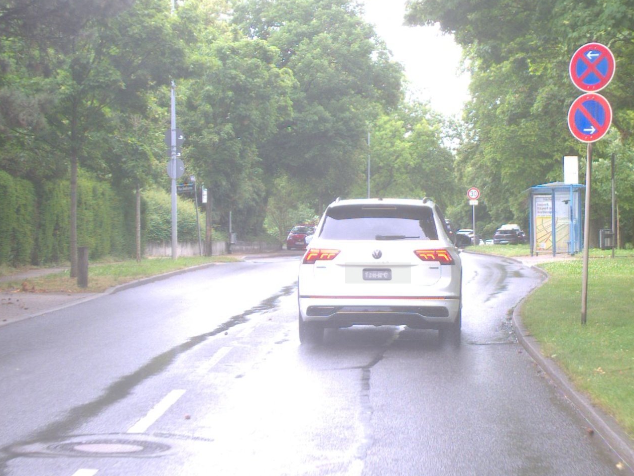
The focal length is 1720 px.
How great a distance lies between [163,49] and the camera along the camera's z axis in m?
35.1

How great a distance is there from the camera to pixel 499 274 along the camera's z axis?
18.0m

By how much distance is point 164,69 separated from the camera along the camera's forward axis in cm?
3379

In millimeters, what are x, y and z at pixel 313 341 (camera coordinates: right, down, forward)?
(-30, 1080, 18085)

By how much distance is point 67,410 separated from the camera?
1270cm

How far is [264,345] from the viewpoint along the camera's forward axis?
1871cm

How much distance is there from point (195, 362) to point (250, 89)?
3947cm

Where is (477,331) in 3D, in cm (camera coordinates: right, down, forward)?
(169, 98, 1807)

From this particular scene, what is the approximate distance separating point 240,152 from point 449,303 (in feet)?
125

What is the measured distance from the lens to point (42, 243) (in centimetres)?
4063

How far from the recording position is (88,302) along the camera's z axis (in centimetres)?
2700

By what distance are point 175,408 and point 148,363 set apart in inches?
155

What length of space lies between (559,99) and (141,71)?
15.5 metres

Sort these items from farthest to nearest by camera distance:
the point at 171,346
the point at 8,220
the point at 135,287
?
the point at 8,220, the point at 135,287, the point at 171,346

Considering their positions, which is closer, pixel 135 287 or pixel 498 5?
pixel 498 5

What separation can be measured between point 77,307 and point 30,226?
14179 mm

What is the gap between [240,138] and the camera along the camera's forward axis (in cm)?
5658

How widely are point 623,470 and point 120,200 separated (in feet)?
137

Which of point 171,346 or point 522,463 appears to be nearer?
point 522,463

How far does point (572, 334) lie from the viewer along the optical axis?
18.8 metres

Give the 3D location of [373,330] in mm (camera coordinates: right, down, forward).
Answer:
(582, 957, 17880)

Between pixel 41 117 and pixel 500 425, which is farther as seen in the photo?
pixel 41 117

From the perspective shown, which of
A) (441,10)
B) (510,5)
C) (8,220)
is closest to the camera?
(441,10)
